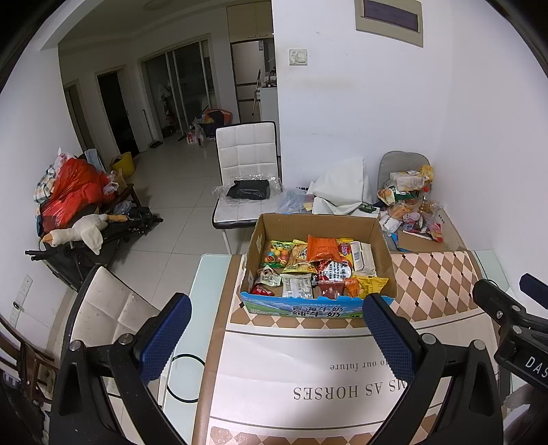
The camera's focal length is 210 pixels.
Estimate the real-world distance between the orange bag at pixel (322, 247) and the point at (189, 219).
1629 mm

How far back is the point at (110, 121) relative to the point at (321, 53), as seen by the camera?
1822 mm

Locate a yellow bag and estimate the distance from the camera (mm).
(372, 284), 414 mm

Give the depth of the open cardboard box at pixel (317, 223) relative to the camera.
583 mm

